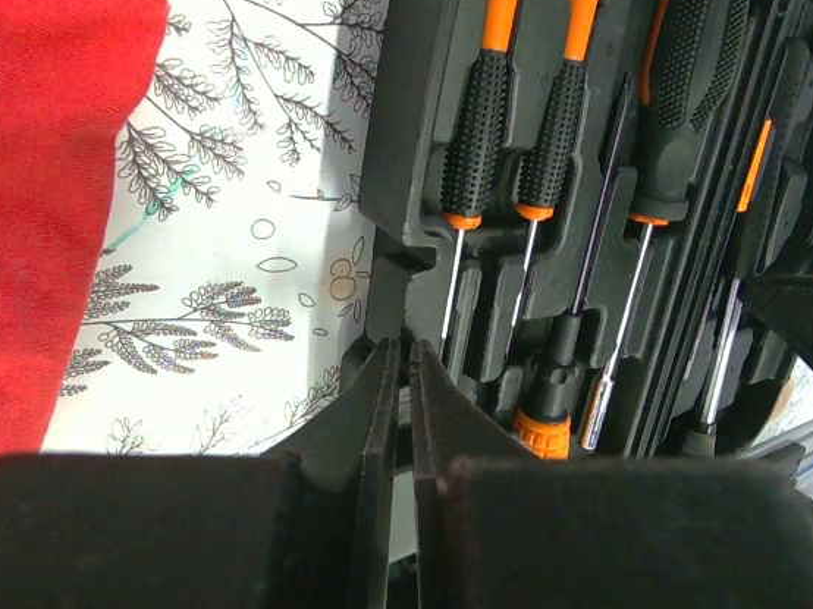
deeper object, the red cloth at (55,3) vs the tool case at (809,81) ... The tool case.
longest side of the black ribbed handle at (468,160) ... 0.042 meters.
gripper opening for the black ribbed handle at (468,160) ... 0.013 meters.
